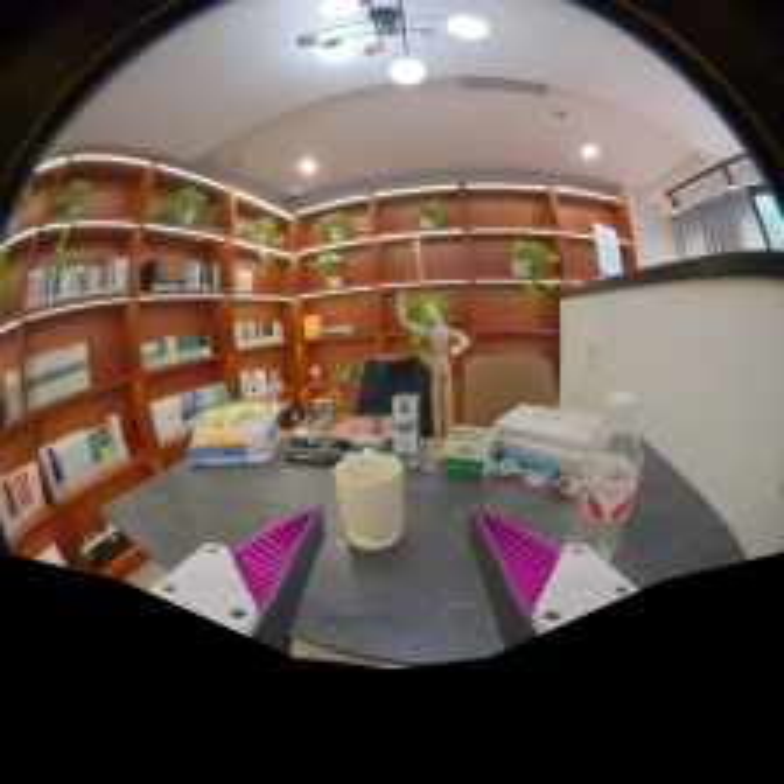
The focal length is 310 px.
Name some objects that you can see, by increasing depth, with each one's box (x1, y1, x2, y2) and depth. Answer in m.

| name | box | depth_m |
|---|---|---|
| clear plastic water bottle | [567, 392, 644, 560] | 0.218 |
| cream mug | [332, 452, 406, 550] | 0.346 |
| green and white box | [444, 427, 497, 480] | 0.546 |
| green and white box | [392, 392, 420, 455] | 0.654 |
| wooden mannequin figure | [399, 290, 469, 462] | 0.656 |
| beige chair | [462, 354, 556, 427] | 1.152 |
| green potted plant | [154, 189, 217, 228] | 1.278 |
| black chair | [354, 354, 434, 438] | 1.302 |
| green potted plant | [508, 238, 560, 301] | 2.082 |
| green potted plant | [248, 217, 276, 245] | 2.098 |
| green potted plant | [416, 200, 448, 231] | 2.177 |
| green potted plant | [315, 214, 354, 242] | 2.341 |
| green potted plant | [312, 252, 346, 287] | 2.448 |
| wooden bookshelf | [0, 150, 637, 570] | 2.609 |
| green potted plant | [326, 360, 357, 406] | 2.657 |

